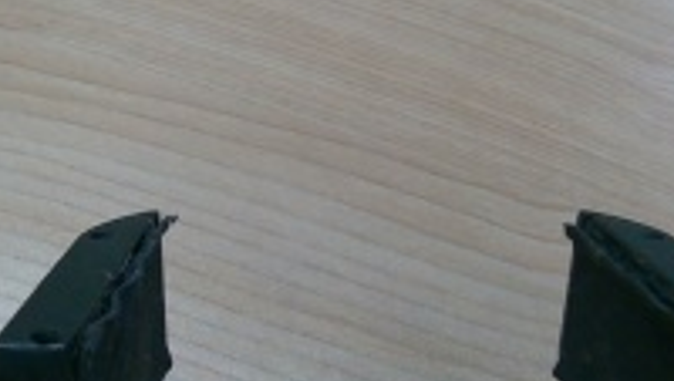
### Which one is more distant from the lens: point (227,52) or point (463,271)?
point (227,52)

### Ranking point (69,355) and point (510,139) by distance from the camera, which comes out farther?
point (510,139)

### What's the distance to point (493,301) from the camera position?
6.6 inches

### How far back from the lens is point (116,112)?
7.5 inches

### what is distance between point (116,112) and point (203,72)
1.1 inches

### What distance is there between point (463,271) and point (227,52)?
3.6 inches

